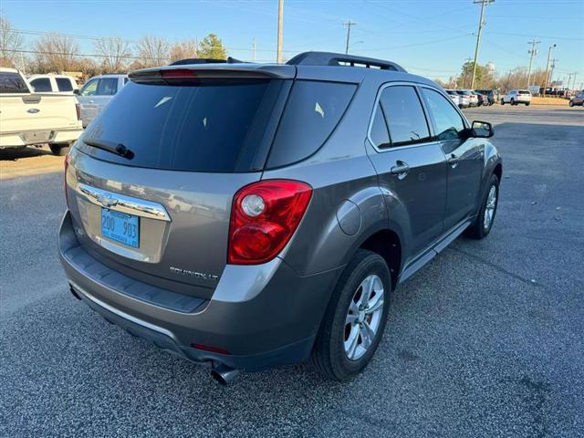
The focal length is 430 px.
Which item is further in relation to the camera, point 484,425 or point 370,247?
point 370,247

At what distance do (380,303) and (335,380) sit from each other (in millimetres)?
562

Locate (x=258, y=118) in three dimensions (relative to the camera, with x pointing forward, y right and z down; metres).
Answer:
(2.02, -0.16, -0.48)

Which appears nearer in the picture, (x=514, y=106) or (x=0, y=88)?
(x=0, y=88)

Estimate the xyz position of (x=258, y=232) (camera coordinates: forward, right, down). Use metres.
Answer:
(1.90, -0.15, 0.06)

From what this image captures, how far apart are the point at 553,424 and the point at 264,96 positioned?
2.27m

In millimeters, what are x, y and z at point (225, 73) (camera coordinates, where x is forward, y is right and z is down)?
(2176, -335, -738)

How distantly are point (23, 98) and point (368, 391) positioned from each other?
915 cm

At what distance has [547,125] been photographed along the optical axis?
2281cm

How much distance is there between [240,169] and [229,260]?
16.3 inches

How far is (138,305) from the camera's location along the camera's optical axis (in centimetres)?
210

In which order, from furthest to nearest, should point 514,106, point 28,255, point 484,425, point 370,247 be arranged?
point 514,106 > point 28,255 > point 370,247 > point 484,425

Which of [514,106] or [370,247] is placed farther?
[514,106]

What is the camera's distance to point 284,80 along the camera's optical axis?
212 centimetres

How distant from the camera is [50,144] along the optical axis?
409 inches

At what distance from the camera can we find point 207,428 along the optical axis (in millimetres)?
2240

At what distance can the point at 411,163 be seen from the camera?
2916 mm

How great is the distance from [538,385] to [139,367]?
2.45 meters

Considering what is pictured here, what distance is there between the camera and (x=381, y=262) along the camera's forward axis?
2.60 meters

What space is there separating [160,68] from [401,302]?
8.38ft

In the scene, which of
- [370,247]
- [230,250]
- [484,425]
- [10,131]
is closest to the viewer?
[230,250]

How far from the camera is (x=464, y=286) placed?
392 centimetres

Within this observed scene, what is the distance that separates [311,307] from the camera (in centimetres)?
211
